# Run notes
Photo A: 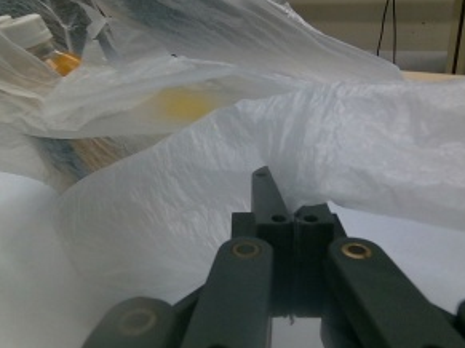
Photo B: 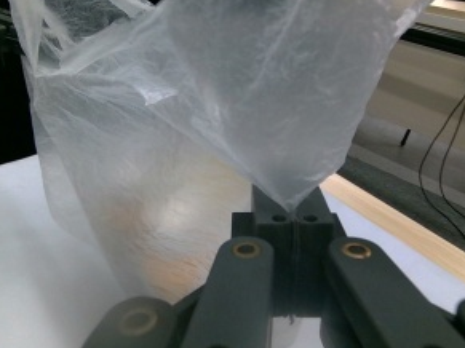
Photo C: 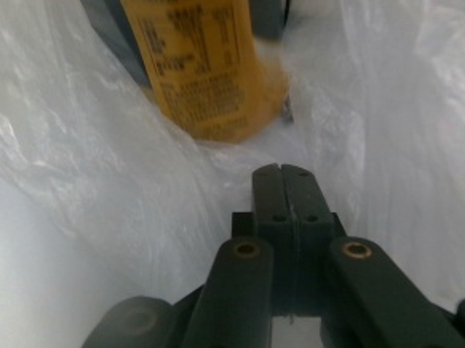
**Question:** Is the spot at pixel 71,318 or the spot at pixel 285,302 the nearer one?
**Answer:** spot at pixel 285,302

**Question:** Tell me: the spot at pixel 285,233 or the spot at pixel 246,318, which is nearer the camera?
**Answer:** spot at pixel 246,318

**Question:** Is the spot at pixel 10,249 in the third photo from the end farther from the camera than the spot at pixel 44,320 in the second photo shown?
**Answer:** No

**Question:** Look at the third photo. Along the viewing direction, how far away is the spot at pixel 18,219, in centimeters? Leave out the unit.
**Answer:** 11.2

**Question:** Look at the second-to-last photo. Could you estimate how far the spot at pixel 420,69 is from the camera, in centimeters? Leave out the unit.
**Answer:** 128.0

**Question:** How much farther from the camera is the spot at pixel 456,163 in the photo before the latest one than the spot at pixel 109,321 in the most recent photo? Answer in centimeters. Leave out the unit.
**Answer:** 157.7

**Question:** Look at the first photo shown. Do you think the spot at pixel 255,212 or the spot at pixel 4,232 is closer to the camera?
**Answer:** spot at pixel 255,212

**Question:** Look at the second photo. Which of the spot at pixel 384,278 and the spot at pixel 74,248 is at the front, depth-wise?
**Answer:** spot at pixel 384,278

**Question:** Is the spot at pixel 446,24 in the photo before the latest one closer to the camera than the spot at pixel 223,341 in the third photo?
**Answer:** No

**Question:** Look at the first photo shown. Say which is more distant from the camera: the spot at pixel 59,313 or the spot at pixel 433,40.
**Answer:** spot at pixel 433,40

